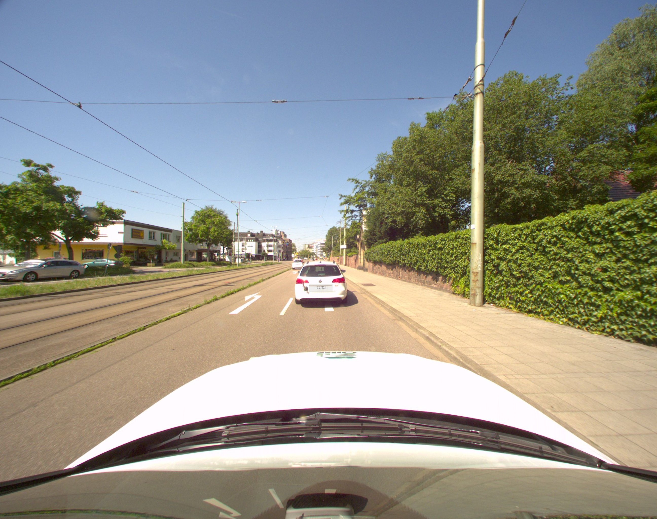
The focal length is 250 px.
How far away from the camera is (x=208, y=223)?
44.7m

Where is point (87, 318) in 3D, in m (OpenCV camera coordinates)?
(-6.29, 1.53, 6.29)

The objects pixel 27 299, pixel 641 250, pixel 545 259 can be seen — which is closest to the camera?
pixel 641 250

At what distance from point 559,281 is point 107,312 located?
37.6 ft

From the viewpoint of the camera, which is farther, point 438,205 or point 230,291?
point 438,205

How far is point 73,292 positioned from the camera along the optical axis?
34.5ft

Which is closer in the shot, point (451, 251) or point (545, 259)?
point (545, 259)

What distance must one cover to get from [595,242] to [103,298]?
14289 mm

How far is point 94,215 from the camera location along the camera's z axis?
961 inches

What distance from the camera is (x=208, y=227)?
151 ft

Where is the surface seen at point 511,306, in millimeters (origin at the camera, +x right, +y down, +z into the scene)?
(4668, 1255, 6443)

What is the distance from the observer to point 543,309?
5552mm

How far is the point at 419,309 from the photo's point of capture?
646cm

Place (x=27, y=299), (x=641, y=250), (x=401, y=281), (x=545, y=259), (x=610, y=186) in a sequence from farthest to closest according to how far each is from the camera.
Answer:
1. (x=610, y=186)
2. (x=401, y=281)
3. (x=27, y=299)
4. (x=545, y=259)
5. (x=641, y=250)

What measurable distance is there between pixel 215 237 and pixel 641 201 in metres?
54.3

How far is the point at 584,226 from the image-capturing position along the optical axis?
458 centimetres

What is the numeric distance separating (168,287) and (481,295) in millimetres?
14033

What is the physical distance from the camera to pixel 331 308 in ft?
24.4

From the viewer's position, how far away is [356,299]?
29.3 ft

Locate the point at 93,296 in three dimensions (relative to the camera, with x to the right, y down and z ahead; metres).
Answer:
(-9.43, 1.51, 9.68)

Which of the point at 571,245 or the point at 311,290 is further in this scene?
the point at 311,290

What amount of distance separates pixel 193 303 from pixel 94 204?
1061 inches

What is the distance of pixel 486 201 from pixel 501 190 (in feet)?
6.77
